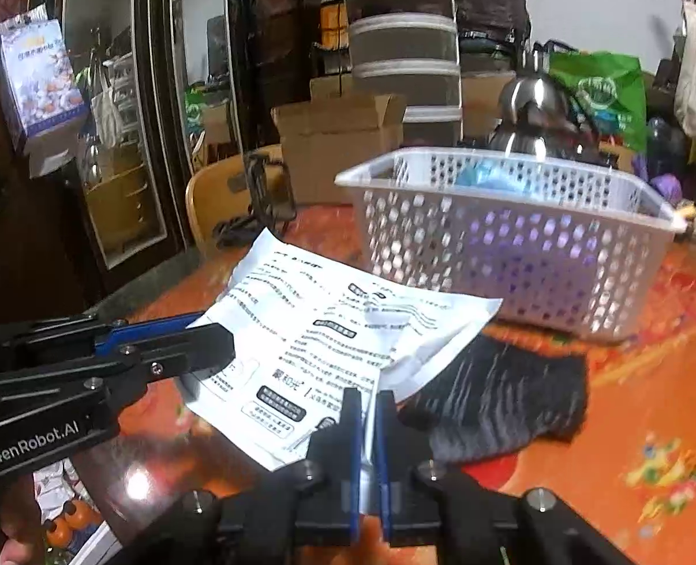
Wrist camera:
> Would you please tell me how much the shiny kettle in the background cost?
I'm afraid the photo can't tell me what it cost.
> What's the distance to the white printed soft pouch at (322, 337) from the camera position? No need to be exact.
~0.15 m.
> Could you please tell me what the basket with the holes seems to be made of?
It seems to be made of plastic.
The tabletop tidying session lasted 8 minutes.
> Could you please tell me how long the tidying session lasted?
It lasted 8 minutes.
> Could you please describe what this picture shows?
A robotic gripper is holding a white printed sheet or packet over an orange patterned table, with a dark striped cloth item, a perforated basket and household clutter behind it.
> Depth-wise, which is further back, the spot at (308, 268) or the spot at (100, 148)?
The spot at (100, 148).
